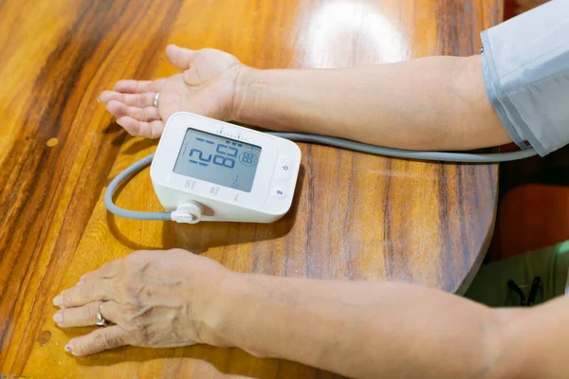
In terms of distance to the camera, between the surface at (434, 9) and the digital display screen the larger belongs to the surface at (434, 9).
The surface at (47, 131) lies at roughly 717 mm from the camera.
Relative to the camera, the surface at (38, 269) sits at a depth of 641 mm.
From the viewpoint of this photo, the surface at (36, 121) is 724 mm away.
